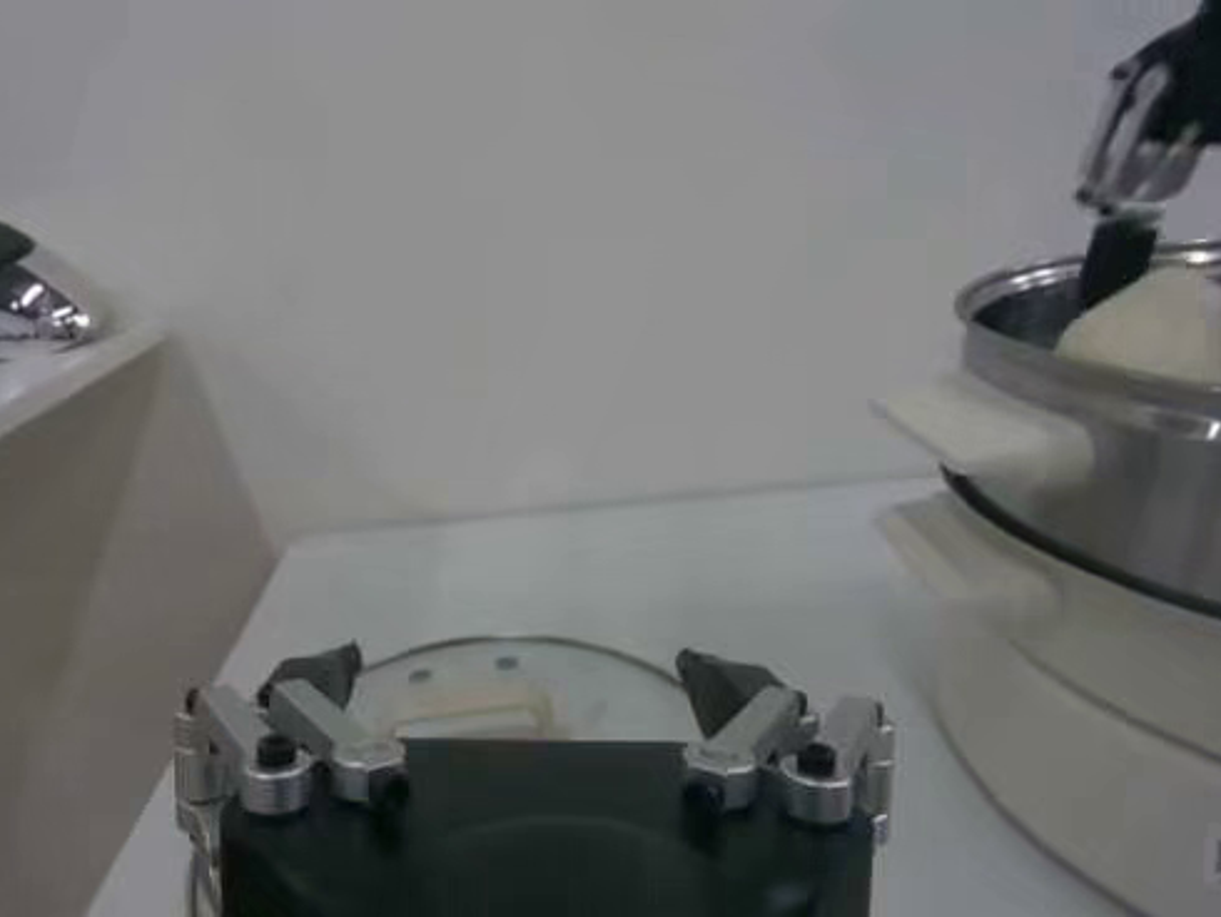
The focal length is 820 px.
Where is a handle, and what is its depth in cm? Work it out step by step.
Position in the image: (995, 437)
Opposite edges: (898, 395), (1085, 477)
Span in the image = sqrt((1085 - 898)^2 + (477 - 395)^2) = 204 px
Real span: about 7.5 cm
Distance = focal length * real span / span in the image = 820 * 7.5 / 204 = 30.1 cm
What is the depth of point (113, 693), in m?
0.808
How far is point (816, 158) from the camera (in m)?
0.603
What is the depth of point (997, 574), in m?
0.315
